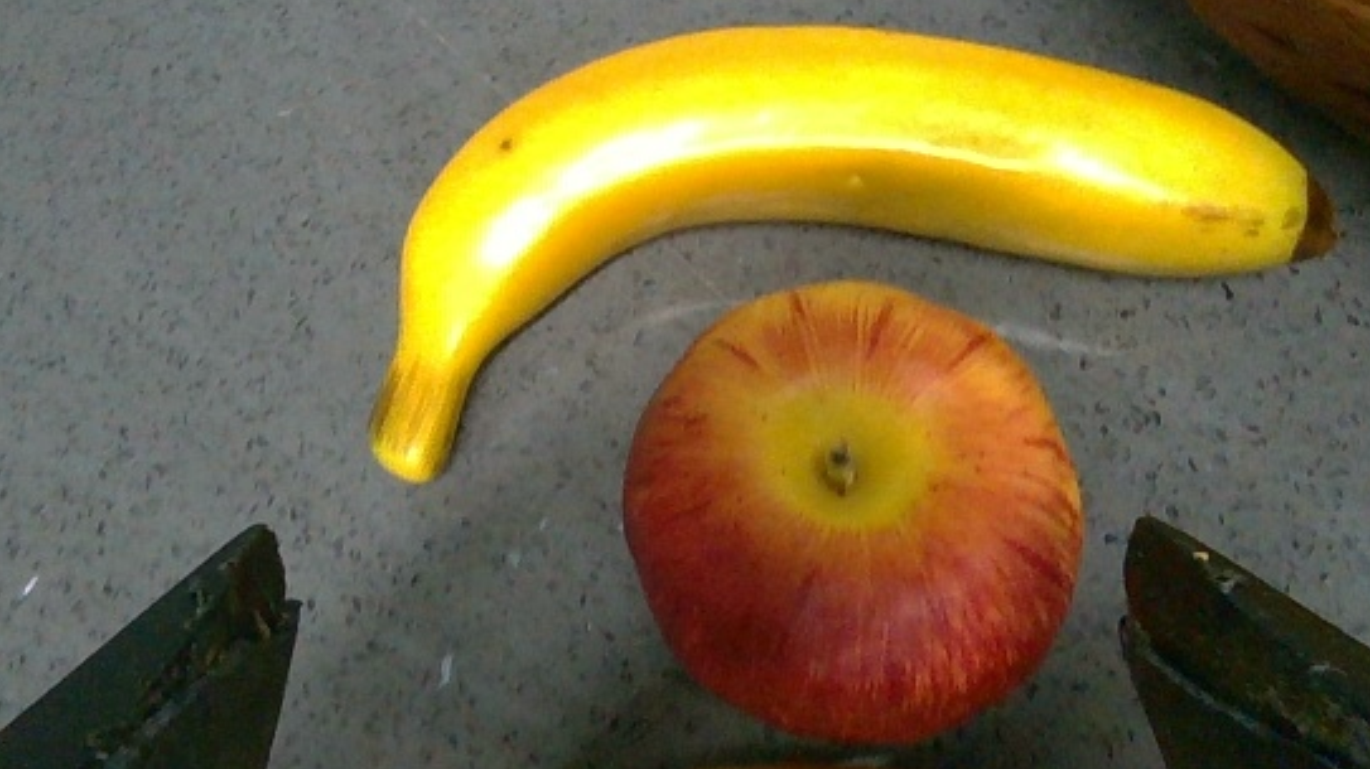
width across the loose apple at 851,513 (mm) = 61
